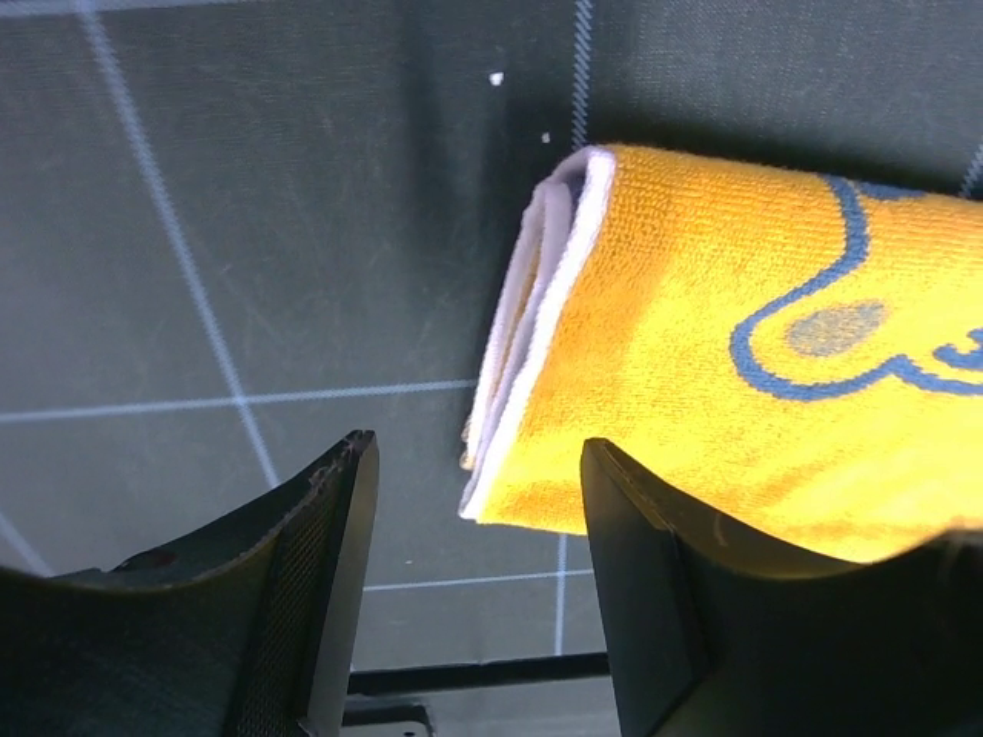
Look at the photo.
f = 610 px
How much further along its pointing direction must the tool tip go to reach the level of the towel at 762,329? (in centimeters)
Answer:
2.7 cm
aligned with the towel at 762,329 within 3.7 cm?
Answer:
no
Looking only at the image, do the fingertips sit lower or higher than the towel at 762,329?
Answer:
lower
